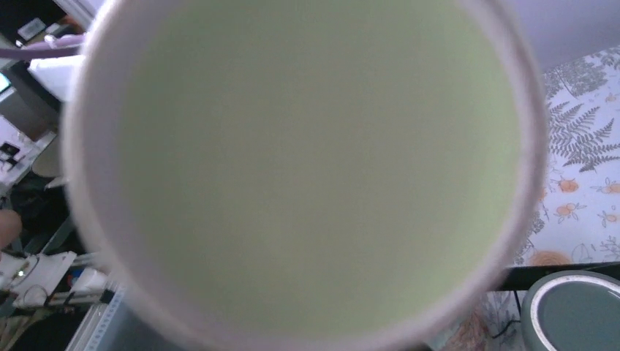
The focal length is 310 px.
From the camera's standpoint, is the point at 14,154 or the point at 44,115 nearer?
the point at 44,115

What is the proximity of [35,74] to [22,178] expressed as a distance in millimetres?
2986

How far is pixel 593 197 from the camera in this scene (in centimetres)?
37.4

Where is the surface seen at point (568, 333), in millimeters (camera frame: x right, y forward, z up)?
(187, 227, -113)

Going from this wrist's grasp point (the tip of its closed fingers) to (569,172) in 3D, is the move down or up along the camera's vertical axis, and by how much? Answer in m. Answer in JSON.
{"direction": "up", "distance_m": 0.042}

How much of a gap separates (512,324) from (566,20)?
505 mm

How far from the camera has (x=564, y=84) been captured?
1.611ft

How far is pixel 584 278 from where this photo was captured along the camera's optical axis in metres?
0.24

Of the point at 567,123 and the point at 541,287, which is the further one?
the point at 567,123

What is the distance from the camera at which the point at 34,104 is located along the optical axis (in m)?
0.36

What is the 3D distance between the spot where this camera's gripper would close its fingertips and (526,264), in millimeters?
375

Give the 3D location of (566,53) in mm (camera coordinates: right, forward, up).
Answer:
(456, 556, 224)

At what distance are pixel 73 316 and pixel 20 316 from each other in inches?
8.94

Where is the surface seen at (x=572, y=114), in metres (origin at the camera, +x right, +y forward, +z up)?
(0.381, 0.453, 0.093)

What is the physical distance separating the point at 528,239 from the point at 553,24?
0.39m

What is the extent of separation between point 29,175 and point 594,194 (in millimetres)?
3417

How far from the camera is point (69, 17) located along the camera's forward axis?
2.232ft

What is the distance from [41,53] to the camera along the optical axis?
0.33m

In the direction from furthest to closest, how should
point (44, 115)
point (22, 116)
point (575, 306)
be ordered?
point (22, 116) > point (44, 115) > point (575, 306)

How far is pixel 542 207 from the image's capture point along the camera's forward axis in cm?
39.5

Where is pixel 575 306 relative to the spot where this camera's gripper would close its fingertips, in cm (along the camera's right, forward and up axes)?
(19.7, 13.9, -6.2)

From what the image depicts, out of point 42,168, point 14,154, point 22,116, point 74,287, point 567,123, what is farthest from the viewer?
point 14,154

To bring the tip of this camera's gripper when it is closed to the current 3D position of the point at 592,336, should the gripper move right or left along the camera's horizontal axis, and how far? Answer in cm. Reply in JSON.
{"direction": "right", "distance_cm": 19.6}

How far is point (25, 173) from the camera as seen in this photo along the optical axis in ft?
8.26

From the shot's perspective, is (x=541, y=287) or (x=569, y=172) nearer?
(x=541, y=287)

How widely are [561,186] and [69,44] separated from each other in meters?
0.61

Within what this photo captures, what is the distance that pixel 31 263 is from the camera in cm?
88.3
